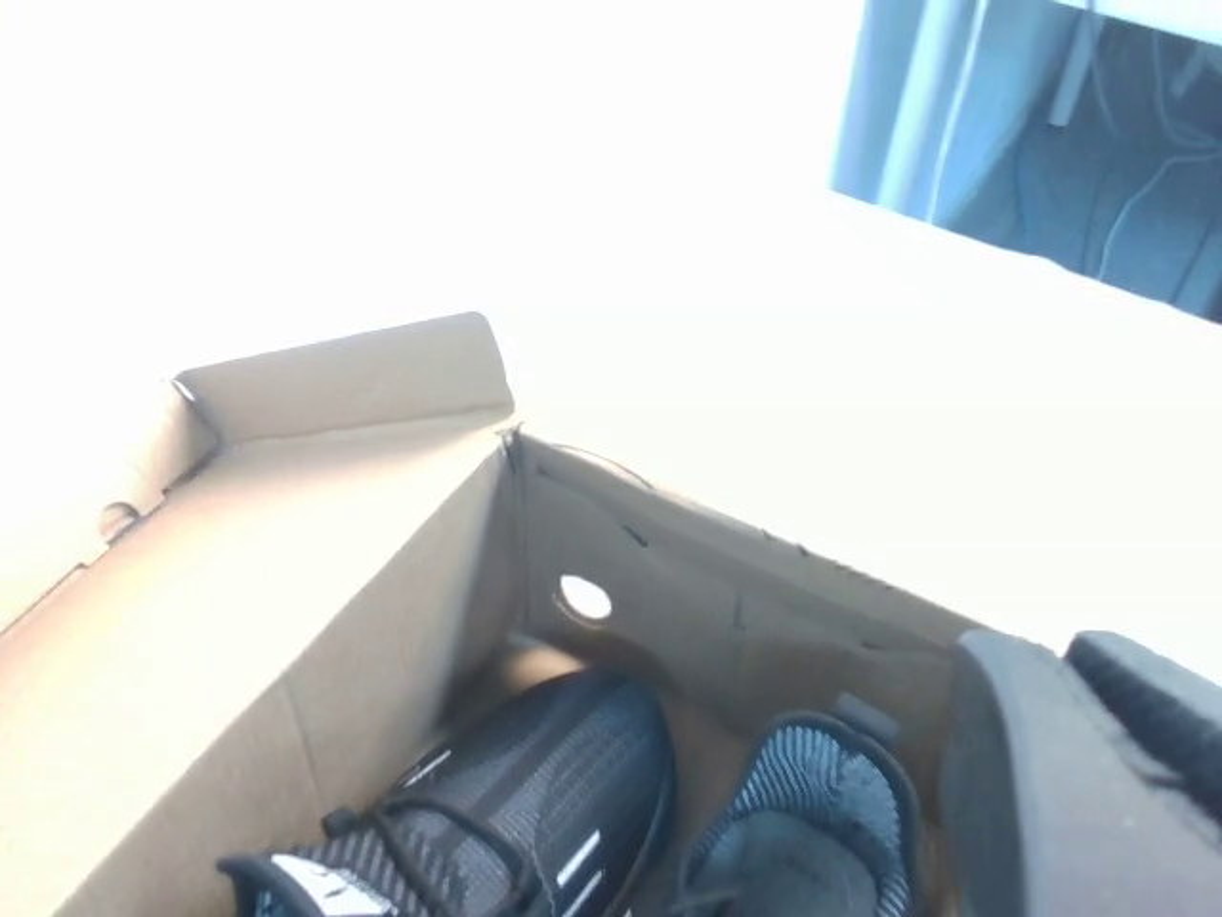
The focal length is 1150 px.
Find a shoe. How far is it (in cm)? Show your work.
Location: (816, 835)
Edge pixels: (720, 815), (917, 815)
Span in the image = 917 - 720 = 197 px
Physical span ≈ 6.4 cm
Distance = focal length × physical span / span in the image = 1150 × 6.4 / 197 = 37.4 cm
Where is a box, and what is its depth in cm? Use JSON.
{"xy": [329, 553], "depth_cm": 41.3}
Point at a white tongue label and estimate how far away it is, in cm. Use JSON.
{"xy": [319, 879], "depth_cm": 34.0}
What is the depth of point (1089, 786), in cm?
8.2
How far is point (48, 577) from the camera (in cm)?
49.6
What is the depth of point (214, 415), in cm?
54.3
